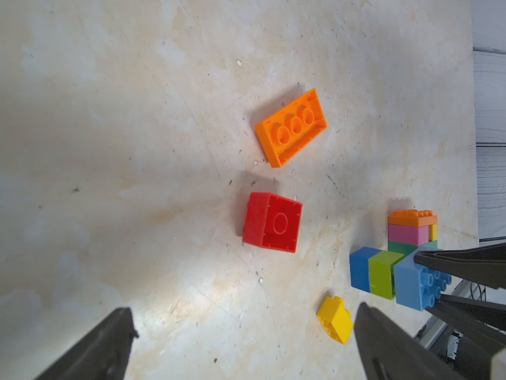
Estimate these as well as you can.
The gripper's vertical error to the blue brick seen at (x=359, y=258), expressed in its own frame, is 77 mm down.
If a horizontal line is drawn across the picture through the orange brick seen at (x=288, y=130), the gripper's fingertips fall below it.
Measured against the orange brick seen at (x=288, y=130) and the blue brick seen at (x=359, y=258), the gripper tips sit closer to the orange brick.
